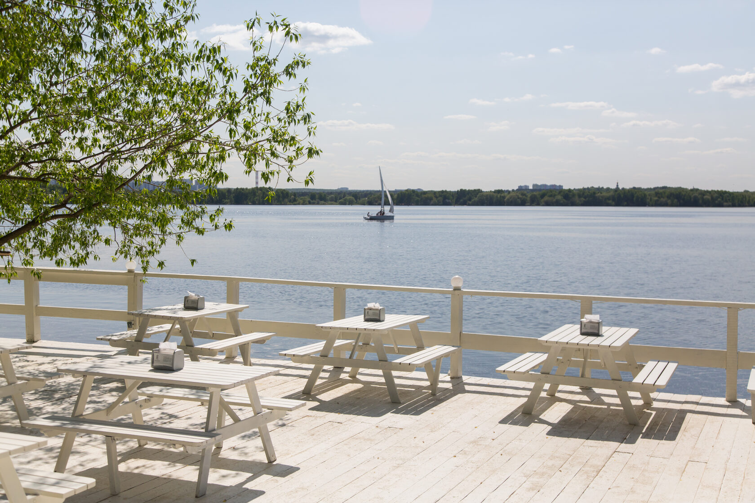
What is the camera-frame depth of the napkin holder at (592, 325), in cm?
548.4
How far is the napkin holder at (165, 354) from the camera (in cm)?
378.9
